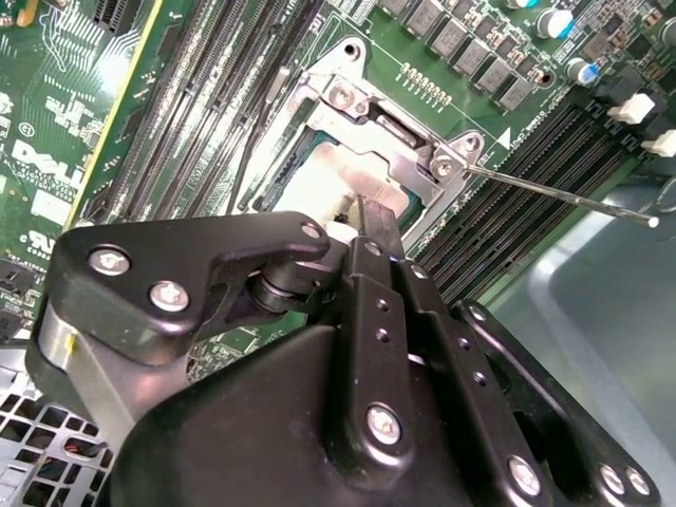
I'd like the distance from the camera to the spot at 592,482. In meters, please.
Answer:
Approx. 0.079 m.
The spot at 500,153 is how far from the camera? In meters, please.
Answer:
Approx. 0.162 m.
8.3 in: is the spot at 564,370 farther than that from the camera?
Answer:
No.
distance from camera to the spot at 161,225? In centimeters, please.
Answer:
Approx. 8.8 cm.
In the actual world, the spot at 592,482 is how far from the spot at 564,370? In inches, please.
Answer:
Approx. 3.3 in.
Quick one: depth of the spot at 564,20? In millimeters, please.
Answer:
Approx. 130 mm.
